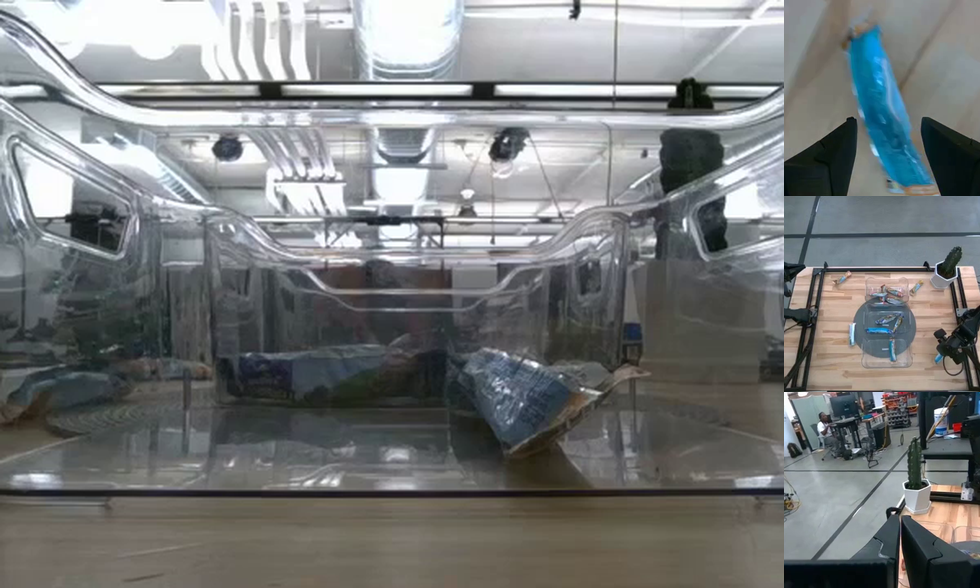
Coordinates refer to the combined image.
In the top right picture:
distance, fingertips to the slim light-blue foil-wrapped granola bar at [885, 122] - 1.5 centimeters
